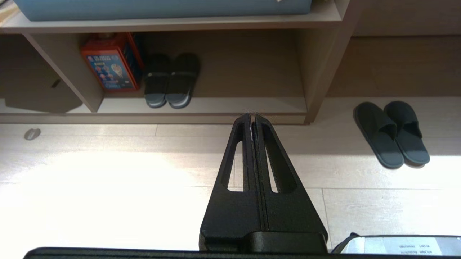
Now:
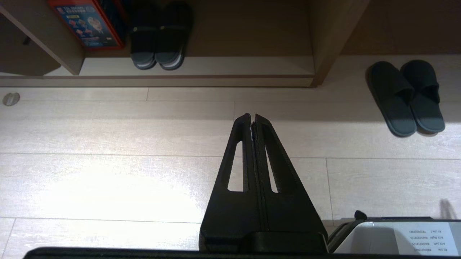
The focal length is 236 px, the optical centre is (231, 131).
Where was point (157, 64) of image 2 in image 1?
[167, 103]
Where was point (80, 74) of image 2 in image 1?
[98, 111]
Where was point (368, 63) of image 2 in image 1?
[355, 104]
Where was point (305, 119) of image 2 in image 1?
[301, 152]
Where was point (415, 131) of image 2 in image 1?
[403, 163]
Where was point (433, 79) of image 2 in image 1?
[412, 116]
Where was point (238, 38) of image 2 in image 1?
[239, 82]
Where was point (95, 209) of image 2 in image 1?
[99, 237]
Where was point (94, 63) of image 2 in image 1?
[112, 103]
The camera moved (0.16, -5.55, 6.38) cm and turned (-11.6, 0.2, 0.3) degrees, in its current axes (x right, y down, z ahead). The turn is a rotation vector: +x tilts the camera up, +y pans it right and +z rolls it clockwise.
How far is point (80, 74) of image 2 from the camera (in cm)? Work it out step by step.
Same point in image 1: (98, 111)
Lens distortion: small
Corrected for the turn = (98, 111) rotated by (11.6, -0.2, -0.3) degrees = (92, 62)
Parallax in x = 92 − 80 = 12 px
Pixels from centre = 92 − 231 = -139 px
Depth = (focal length × move right − pixels from centre × move ahead) / parallax = (236 × 0.16 − (-139) × 6.38) / 12 = (37.76 − (-886.82)) / 12 = 924.58 / 12 = 77.0 cm
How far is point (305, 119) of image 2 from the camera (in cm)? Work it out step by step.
Same point in image 1: (301, 152)
Lens distortion: small
Corrected for the turn = (301, 152) rotated by (11.6, -0.2, -0.3) degrees = (300, 104)
Parallax in y = 104 − 119 = -15 px
Pixels from centre = 104 − 131 = -27 px
Depth = (focal length × move down − pixels from centre × move ahead) / parallax = (236 × (-5.55) − (-27) × 6.38) / (-15) = (-1309.8 − (-172.26)) / (-15) = -1137.54 / (-15) = 75.8 cm
